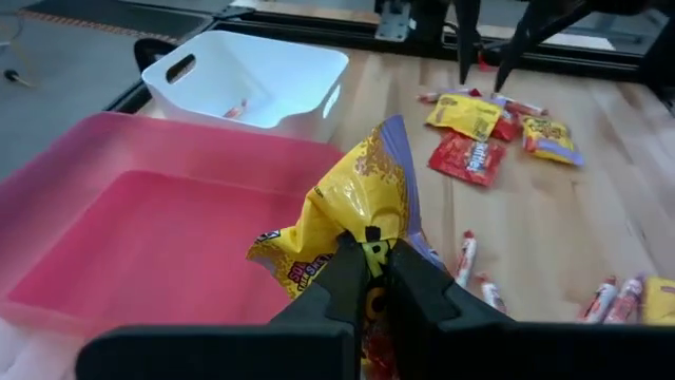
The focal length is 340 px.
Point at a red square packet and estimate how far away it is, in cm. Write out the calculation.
Position in the image: (467, 158)
Edge pixels: (437, 146), (497, 167)
Size in the image = sqrt((497 - 437)**2 + (167 - 146)**2) = 64 px
Physical size ~ 7.1 cm
Distance from the camera = focal length * physical size / size in the image = 340 * 7.1 / 64 = 37.7 cm
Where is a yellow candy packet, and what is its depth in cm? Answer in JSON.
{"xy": [659, 286], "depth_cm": 28.1}
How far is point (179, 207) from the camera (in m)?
0.335
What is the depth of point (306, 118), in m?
0.325
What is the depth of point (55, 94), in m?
2.030
